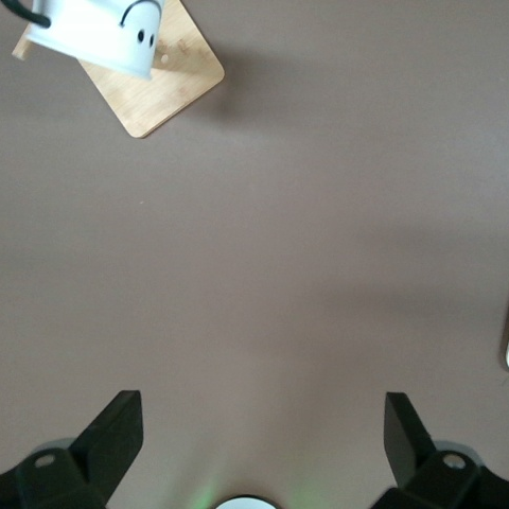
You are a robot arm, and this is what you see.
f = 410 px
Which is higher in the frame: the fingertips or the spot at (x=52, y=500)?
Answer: the fingertips
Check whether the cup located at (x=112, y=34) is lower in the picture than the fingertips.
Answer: no
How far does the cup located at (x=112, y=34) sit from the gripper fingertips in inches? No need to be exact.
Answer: 12 in
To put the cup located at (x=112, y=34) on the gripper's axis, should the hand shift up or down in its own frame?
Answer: up
